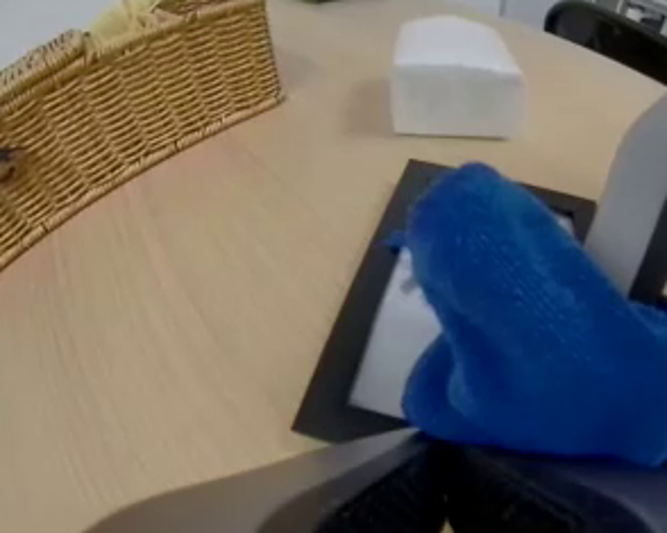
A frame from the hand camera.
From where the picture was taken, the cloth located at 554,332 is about 2.1 inches away.
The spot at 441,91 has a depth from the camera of 7.8 inches.
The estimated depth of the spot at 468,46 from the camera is 7.8 inches.
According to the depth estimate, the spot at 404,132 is 9.0 inches from the camera.
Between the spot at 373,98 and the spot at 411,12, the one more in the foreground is the spot at 373,98.
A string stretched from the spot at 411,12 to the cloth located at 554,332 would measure 22.6 inches.
